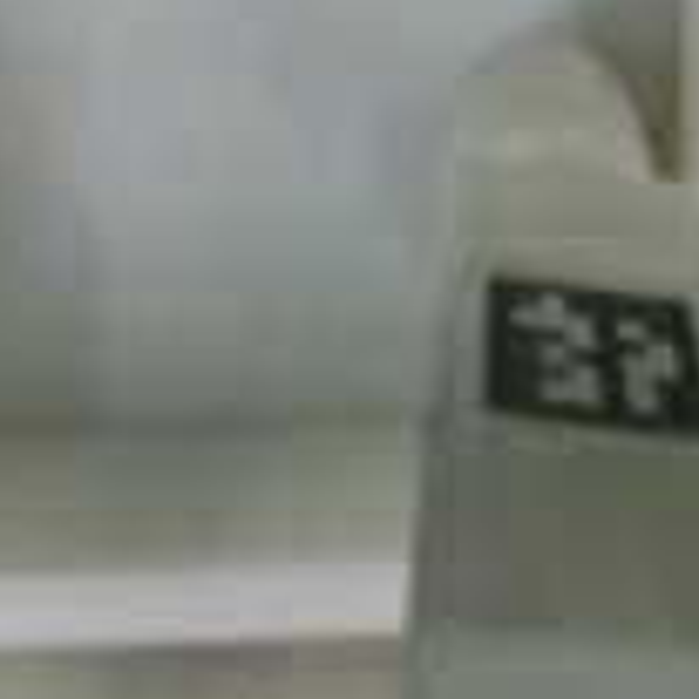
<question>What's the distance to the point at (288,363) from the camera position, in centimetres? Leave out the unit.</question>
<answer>17.2</answer>
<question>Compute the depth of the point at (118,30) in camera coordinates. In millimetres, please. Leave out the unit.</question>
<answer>164</answer>
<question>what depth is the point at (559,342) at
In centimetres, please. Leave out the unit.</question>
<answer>9.7</answer>
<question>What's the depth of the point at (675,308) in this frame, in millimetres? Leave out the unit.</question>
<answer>102</answer>
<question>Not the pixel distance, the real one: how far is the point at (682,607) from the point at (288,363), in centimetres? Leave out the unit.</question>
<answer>10.7</answer>
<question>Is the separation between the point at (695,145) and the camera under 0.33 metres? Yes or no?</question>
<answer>Yes.</answer>
